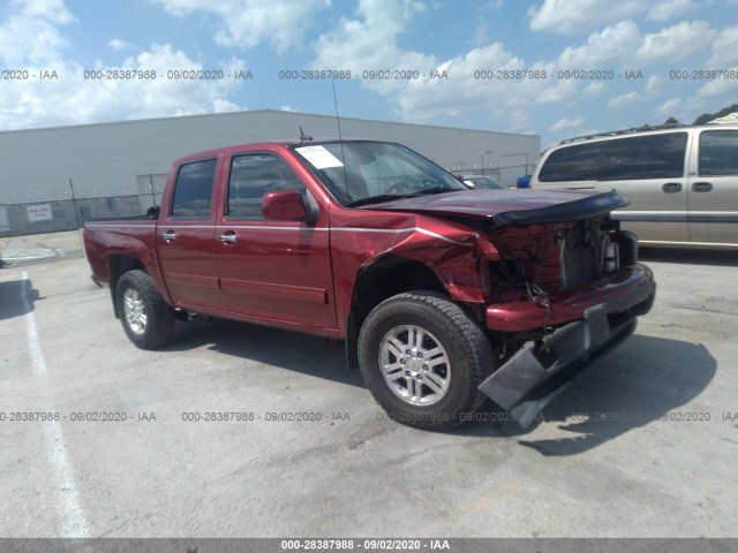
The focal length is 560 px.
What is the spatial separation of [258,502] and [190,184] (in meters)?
3.14

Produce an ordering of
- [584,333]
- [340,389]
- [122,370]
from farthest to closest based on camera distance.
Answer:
1. [122,370]
2. [340,389]
3. [584,333]

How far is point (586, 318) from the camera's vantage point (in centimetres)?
308

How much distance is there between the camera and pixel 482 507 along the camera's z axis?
2.65 meters

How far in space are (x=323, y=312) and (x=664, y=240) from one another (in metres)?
5.86

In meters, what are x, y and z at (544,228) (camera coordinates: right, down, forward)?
(1.02, -0.28, 3.23)

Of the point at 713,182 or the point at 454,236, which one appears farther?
the point at 713,182

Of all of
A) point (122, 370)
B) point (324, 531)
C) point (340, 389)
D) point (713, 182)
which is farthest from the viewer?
point (713, 182)

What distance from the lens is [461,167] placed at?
51.0m

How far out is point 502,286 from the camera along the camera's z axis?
319 cm

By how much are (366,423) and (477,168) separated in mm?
39228

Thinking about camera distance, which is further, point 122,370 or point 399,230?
point 122,370

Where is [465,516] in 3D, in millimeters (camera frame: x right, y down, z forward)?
(449, 1120, 2598)

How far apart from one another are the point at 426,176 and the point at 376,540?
2.92 meters

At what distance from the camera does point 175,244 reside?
5.03 m

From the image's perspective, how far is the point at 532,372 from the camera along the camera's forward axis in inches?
114

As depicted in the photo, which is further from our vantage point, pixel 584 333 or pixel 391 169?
pixel 391 169

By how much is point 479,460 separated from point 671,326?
296cm

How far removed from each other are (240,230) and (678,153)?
20.2 ft

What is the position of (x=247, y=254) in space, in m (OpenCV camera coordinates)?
(-0.94, -0.17, 4.31)

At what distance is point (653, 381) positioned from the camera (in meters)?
3.88

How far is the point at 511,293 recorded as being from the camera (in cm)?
316

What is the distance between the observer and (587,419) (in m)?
3.42
